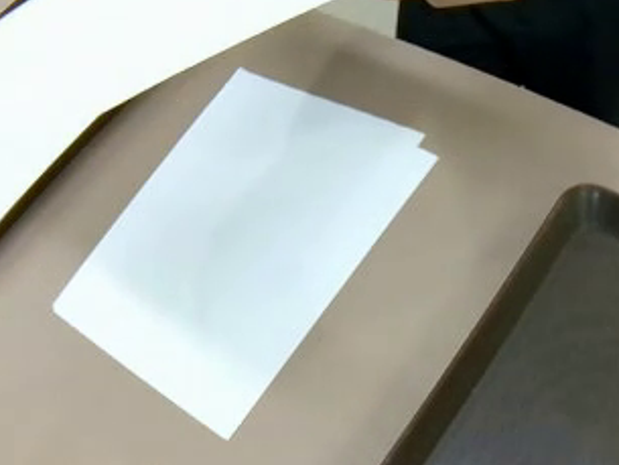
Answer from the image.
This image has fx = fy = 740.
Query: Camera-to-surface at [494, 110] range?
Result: 636 mm
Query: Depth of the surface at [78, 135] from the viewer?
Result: 711 mm
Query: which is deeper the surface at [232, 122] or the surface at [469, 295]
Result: the surface at [232, 122]
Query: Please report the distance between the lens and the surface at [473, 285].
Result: 548 mm
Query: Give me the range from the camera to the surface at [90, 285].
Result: 625 mm
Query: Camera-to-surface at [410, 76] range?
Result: 676 mm
